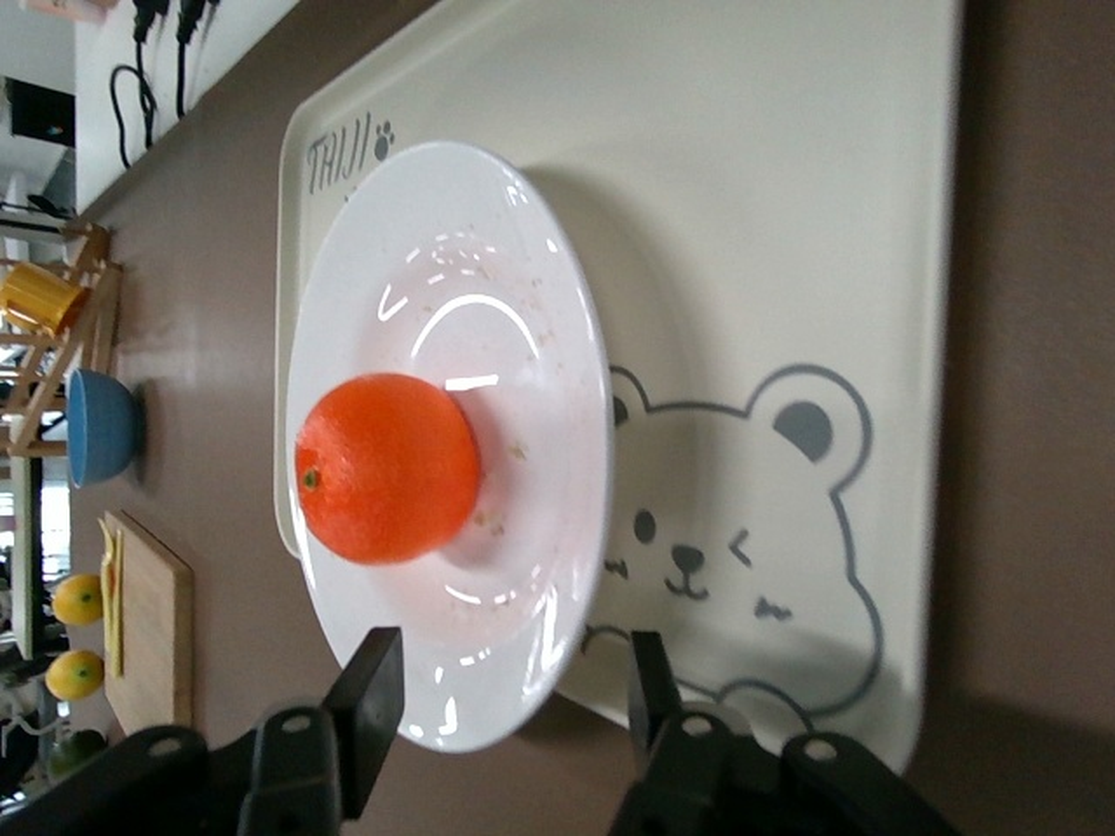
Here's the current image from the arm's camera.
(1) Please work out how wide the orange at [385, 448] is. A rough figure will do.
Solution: 7 cm
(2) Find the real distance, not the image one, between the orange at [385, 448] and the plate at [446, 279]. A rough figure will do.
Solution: 8 cm
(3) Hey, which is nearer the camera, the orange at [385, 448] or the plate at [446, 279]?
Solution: The orange
